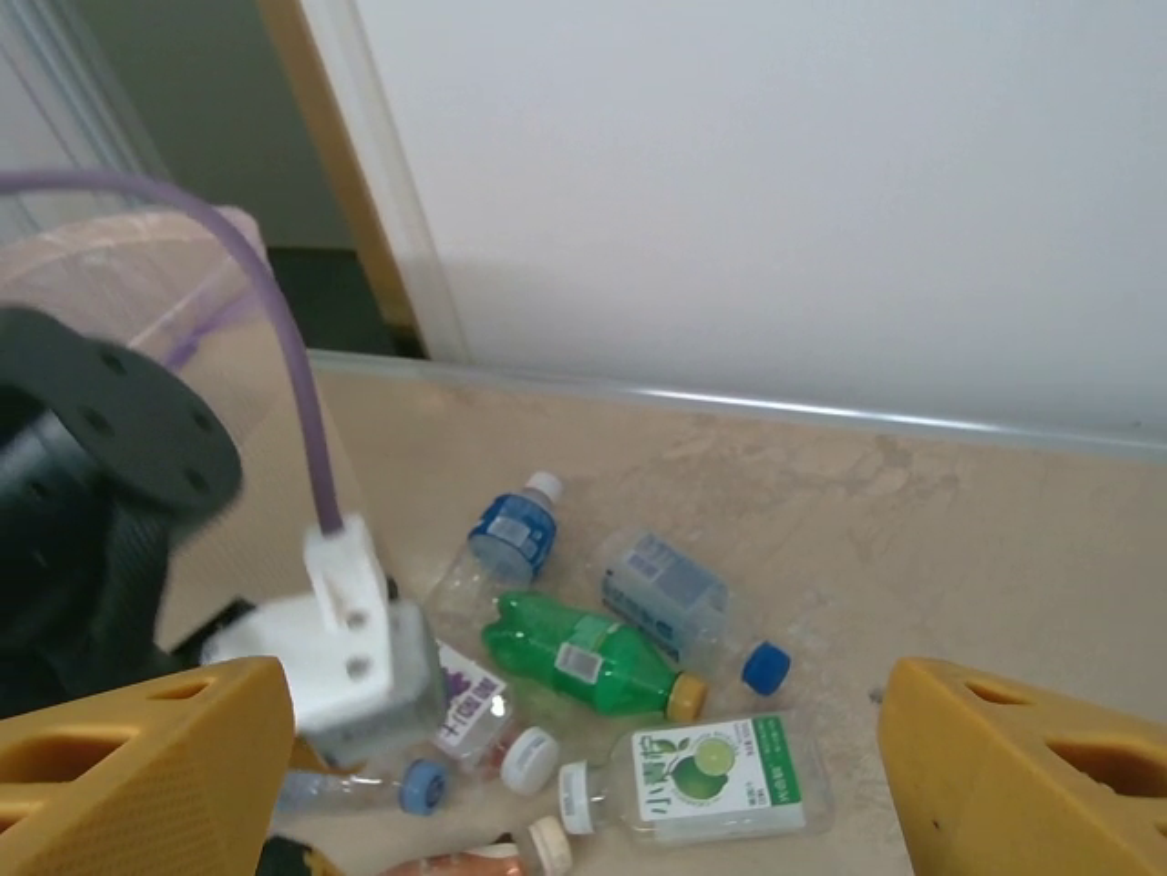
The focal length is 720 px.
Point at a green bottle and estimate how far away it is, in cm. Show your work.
Pixel: (584, 654)
Opposite edges: (500, 618), (698, 707)
Size in the image = sqrt((698 - 500)^2 + (707 - 618)^2) = 217 px
Real size: about 15.1 cm
Distance from the camera = focal length * real size / size in the image = 720 * 15.1 / 217 = 50.1 cm
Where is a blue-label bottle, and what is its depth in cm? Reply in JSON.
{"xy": [511, 531], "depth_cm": 56.7}
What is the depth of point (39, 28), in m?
0.708
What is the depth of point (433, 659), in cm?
23.1
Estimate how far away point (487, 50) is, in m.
0.661
